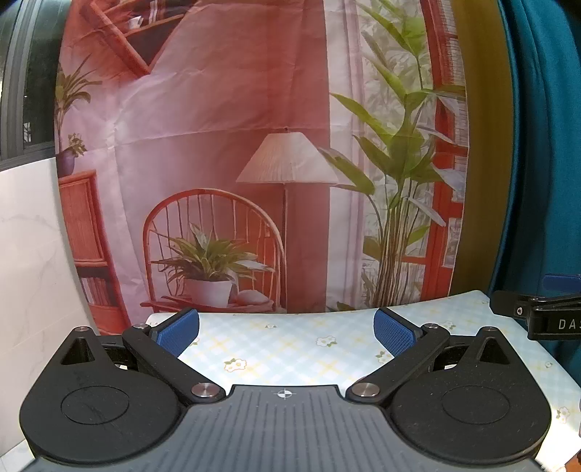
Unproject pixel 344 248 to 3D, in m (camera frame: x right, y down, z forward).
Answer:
(0.155, 0.007, 0.696)

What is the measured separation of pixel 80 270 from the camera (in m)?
0.744

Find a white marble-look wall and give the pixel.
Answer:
(29,254)

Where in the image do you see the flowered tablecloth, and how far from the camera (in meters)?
[290,349], 0.553 meters

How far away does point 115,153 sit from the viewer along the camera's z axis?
24.26 inches

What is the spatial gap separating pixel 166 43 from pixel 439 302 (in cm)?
102.7

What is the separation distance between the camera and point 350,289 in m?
0.737

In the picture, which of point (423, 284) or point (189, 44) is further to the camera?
point (423, 284)

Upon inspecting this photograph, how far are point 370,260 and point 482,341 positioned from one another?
2.140 feet

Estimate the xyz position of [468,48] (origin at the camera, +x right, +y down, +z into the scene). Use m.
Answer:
(0.531, -0.571, 0.490)

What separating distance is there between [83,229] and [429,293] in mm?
1089

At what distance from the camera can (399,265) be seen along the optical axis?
2.303 ft

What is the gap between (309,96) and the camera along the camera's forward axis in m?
0.566

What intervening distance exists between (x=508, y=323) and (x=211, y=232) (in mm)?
833

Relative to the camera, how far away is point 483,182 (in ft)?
2.110

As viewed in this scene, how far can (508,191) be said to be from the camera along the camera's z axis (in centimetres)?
66.3

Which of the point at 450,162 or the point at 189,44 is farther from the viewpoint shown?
the point at 450,162

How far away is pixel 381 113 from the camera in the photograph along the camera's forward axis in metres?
0.572

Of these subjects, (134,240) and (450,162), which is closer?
(450,162)
